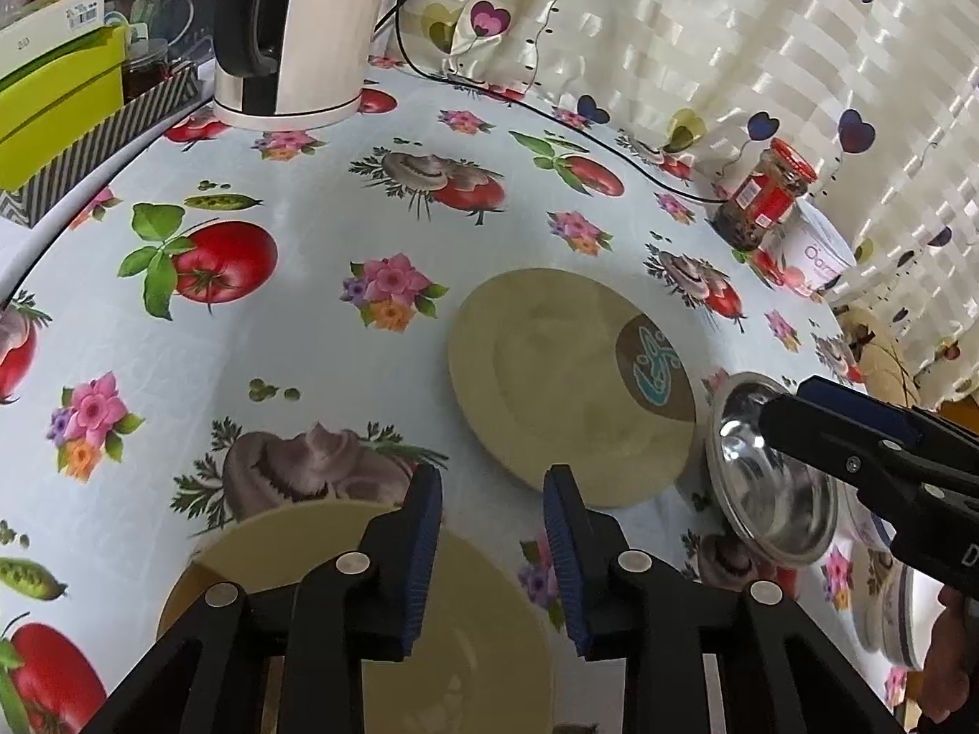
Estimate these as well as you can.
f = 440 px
**Question:** Is the beige plate @ column 561, row 372 narrow enough to fit between fingers with a 350 mm opening?
**Answer:** Yes

**Question:** Does the white kettle have to move left or right to be centred horizontally in the picture?
**Answer:** Right

**Question:** To get to the beige plate @ column 561, row 372 in this view, which way must the white kettle slide, left or right?
**Answer:** Right

**Question:** The beige plate @ column 561, row 372 doesn't move. Which direction in the frame, up or down, does the white kettle have to travel to reach it?
**Answer:** Down

